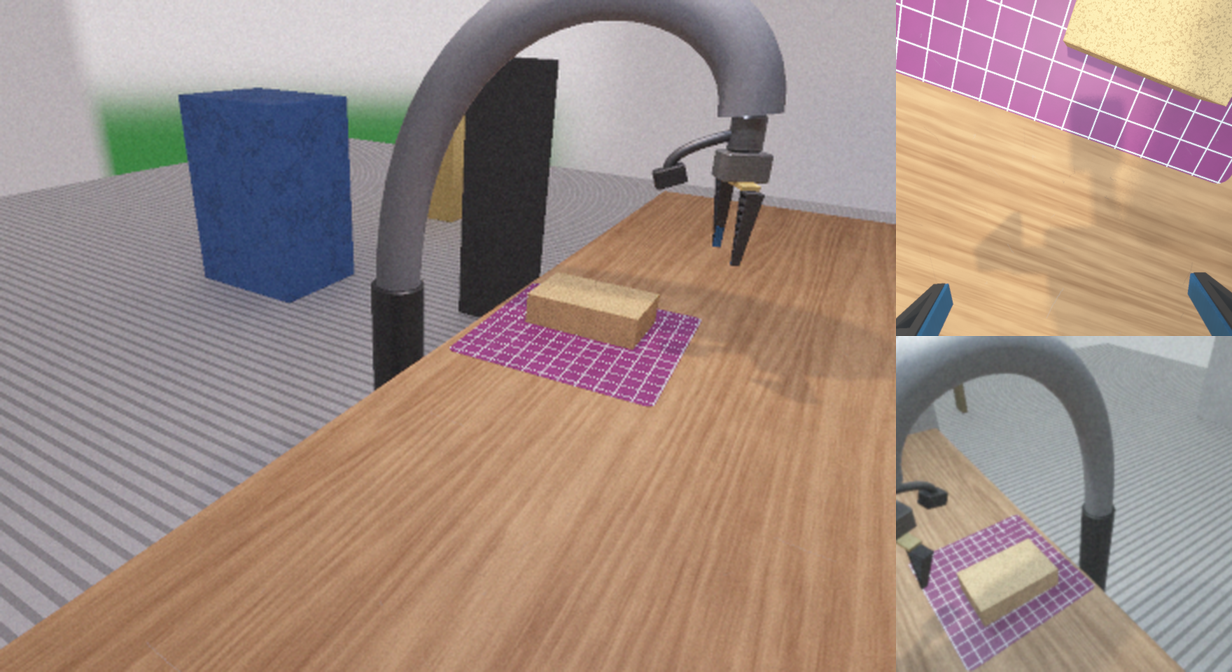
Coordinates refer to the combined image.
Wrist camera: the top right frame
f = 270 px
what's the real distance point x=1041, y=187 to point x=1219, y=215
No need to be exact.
about 0.17 m
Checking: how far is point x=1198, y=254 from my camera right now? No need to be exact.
about 0.27 m
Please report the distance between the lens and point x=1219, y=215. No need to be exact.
about 0.25 m
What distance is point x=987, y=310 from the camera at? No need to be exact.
about 0.31 m
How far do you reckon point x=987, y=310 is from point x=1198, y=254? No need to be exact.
about 0.24 m
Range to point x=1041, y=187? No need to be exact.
about 0.25 m
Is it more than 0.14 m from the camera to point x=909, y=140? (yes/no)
yes
